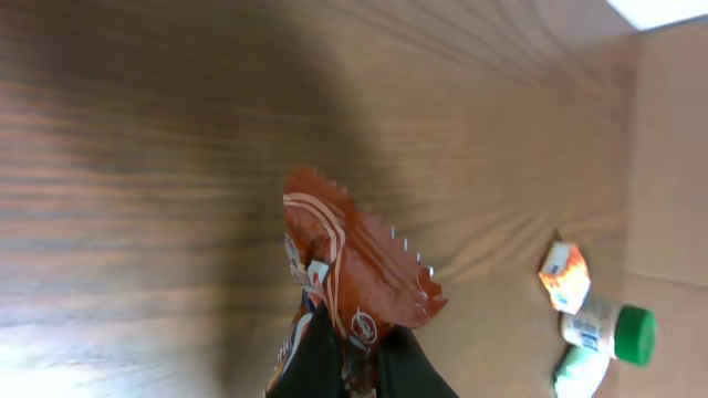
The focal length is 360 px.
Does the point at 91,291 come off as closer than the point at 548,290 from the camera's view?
Yes

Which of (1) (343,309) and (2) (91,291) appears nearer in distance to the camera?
(1) (343,309)

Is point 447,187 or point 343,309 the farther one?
point 447,187

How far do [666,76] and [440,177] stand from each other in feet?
1.793

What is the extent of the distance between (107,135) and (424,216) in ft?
0.717

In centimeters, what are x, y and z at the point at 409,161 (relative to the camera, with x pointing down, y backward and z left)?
(-2.7, -27.7, -4.6)

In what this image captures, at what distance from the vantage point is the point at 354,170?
244 mm

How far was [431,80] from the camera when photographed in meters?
0.290

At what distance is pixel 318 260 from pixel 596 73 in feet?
1.952

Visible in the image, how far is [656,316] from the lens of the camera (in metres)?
0.595

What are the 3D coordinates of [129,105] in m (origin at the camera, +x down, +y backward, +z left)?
(-0.042, -0.161, 0.100)

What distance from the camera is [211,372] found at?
190mm

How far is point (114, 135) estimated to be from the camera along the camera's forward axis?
0.518ft

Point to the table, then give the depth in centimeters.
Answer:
(134, 166), 16.3 centimeters

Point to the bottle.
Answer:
(611, 334)

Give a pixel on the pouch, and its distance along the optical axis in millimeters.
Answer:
[570,374], 471 millimeters

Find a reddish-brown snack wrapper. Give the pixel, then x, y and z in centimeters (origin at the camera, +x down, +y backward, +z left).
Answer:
[354,260], at (1.5, -8.3, -0.1)

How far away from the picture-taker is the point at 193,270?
18.1 centimetres

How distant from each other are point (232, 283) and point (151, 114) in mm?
95

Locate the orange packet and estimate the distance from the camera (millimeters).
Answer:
(564, 278), 411 millimeters

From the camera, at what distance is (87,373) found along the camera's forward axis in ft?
0.511

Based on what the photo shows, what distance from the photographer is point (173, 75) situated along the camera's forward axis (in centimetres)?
17.1
